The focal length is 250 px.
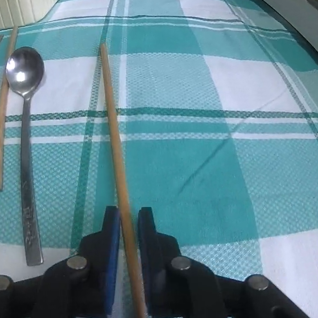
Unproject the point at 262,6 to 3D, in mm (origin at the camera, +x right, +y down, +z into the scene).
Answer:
(192, -263, 358)

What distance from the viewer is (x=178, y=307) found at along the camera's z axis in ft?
0.218

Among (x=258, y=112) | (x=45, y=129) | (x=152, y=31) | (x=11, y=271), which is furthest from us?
(x=152, y=31)

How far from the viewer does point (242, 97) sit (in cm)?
19.6

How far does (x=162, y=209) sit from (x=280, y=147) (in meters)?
0.098

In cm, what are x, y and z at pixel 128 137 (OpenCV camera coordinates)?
(-2.0, -1.4, 16.3)

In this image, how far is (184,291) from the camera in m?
0.068

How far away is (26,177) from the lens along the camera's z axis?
13.7 cm

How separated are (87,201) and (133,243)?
0.036 metres

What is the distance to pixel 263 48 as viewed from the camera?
252 mm

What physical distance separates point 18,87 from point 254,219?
0.198 metres

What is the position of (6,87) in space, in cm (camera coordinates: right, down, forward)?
(-12.9, -6.1, 18.0)

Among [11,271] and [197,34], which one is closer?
[11,271]

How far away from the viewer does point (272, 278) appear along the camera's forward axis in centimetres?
11.4

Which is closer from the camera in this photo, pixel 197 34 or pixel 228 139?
pixel 228 139

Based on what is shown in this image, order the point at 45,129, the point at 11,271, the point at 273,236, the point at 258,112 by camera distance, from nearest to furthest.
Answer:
the point at 11,271
the point at 273,236
the point at 45,129
the point at 258,112

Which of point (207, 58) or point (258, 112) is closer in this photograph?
point (258, 112)

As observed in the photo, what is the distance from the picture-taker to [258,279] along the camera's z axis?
0.067 metres

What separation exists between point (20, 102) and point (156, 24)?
0.179m

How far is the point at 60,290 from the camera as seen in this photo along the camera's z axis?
0.193ft

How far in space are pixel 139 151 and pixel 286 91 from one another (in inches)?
5.99

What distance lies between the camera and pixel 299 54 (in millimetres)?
260

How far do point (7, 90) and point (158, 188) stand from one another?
154 millimetres
